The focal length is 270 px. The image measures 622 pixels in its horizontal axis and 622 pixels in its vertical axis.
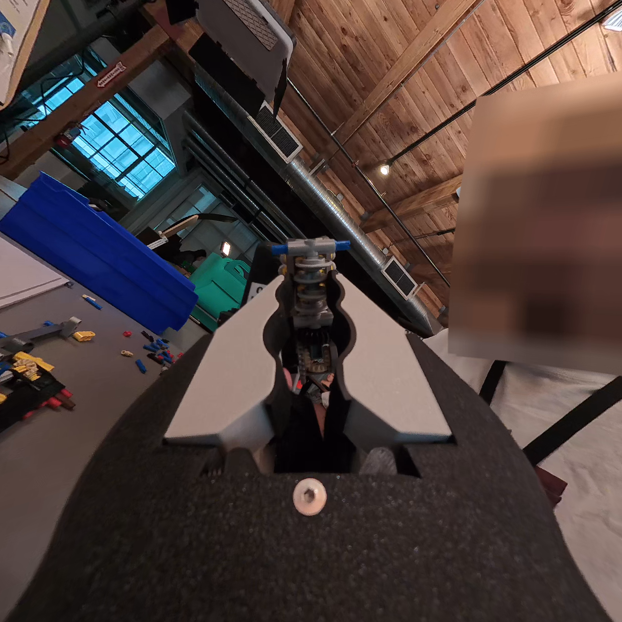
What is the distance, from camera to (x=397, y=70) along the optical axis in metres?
2.159

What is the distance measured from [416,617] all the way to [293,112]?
4878mm

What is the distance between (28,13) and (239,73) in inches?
21.59

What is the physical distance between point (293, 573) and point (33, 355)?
29.4 centimetres

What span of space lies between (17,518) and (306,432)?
0.154 metres

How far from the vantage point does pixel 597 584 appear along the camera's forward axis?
0.603 feet

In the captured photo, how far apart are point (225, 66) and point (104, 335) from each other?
2.817 feet

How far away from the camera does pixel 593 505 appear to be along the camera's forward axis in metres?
0.211

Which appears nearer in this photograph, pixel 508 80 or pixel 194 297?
pixel 194 297

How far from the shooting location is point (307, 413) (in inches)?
8.39

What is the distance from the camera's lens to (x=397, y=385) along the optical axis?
0.077m

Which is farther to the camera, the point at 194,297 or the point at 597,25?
the point at 597,25

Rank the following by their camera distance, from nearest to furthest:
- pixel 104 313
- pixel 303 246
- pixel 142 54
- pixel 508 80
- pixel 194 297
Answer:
pixel 303 246 < pixel 104 313 < pixel 194 297 < pixel 508 80 < pixel 142 54

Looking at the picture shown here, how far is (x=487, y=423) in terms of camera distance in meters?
0.067

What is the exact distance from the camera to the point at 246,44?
0.704 m

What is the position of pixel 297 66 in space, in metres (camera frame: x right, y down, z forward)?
(-0.155, -2.950, 3.254)

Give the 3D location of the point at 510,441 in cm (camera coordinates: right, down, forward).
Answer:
(4.6, 3.0, 6.2)

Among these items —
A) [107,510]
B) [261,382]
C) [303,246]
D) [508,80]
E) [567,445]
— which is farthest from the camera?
[508,80]

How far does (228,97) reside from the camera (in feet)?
10.837

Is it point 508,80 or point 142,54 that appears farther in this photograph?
point 142,54

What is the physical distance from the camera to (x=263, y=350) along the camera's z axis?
8.8 centimetres

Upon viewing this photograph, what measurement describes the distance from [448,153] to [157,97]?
496.3 centimetres

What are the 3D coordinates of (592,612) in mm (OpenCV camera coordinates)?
(42, 45, 41)
